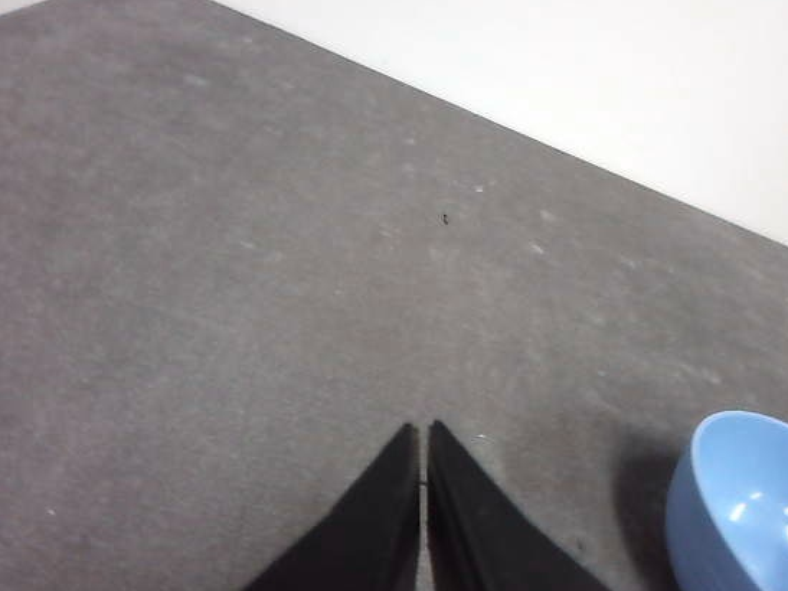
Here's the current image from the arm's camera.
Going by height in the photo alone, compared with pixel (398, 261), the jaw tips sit lower.
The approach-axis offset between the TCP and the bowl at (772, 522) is 5.9 inches.
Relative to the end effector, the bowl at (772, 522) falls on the right.
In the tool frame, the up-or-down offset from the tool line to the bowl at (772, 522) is 5.7 inches down.
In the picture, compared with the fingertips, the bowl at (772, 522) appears lower.
